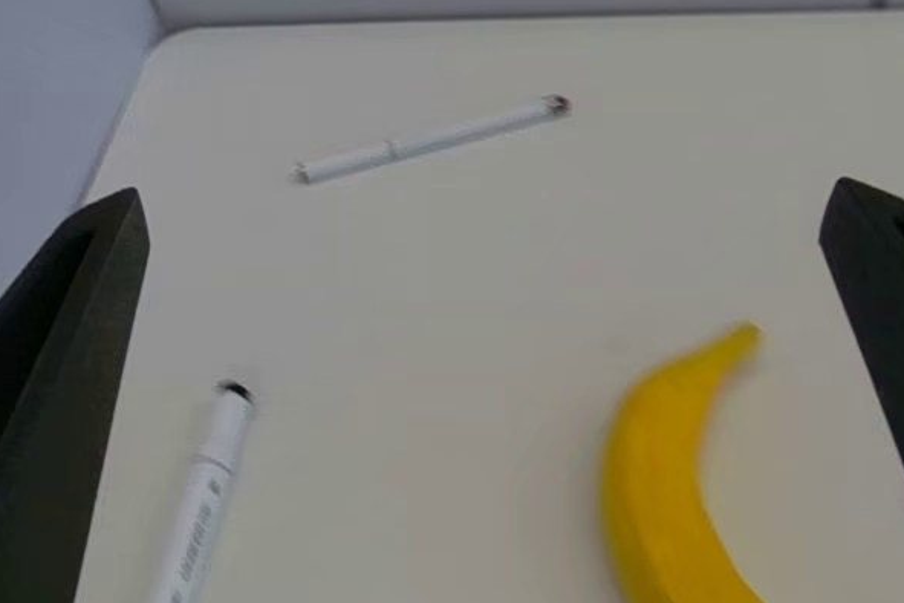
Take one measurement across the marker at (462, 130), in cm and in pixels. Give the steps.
Physical size ≈ 14.6 cm
Edges: (294, 176), (569, 102)
Size in pixels = sqrt((569 - 294)^2 + (176 - 102)^2) = 285 px
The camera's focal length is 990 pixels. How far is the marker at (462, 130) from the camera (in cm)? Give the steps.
Depth = focal length * physical size / size in pixels = 990 * 14.6 / 285 = 50.7 cm
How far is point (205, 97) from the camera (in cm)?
55.5
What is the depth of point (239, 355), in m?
0.442
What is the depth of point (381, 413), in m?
0.413
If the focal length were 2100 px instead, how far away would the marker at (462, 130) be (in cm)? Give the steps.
Depth = focal length * physical size / size in pixels = 2100 * 14.6 / 285 = 107.6 cm
